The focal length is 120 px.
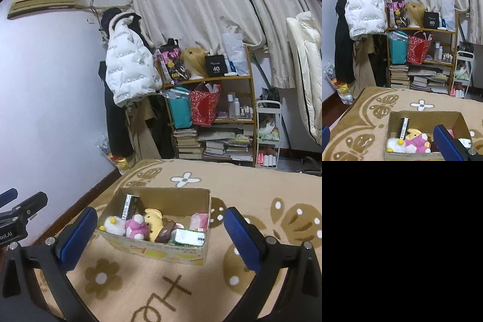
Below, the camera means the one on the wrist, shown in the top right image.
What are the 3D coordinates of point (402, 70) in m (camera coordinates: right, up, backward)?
(0.000, 0.105, -1.281)

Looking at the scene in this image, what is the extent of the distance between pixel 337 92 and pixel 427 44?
3.457 ft

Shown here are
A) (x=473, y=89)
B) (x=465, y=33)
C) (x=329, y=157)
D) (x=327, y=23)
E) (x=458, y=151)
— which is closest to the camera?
(x=458, y=151)

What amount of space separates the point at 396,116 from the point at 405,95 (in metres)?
0.29

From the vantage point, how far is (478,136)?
15.89 inches

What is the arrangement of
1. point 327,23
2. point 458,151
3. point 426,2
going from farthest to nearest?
point 426,2, point 327,23, point 458,151

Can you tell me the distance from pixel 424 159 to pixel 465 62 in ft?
4.50

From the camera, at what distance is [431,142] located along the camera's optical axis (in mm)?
345

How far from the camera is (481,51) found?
127.4 cm

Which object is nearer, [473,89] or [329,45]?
[329,45]

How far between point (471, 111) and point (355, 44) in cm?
106.0

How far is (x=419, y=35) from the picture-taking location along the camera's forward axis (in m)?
1.09

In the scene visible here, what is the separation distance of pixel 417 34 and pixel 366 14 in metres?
0.50

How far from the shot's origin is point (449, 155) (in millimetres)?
76

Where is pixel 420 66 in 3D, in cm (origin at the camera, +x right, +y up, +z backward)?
(20.2, 15.0, -133.9)

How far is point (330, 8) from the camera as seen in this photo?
3.311 ft

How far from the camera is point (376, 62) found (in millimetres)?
1322

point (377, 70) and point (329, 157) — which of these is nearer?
point (329, 157)

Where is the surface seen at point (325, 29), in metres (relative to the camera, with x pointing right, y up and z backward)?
(-0.775, 0.565, -1.020)

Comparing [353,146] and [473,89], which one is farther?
[473,89]

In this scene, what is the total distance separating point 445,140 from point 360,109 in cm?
54.3

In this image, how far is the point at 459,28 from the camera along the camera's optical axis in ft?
4.05

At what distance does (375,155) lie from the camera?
0.34 meters
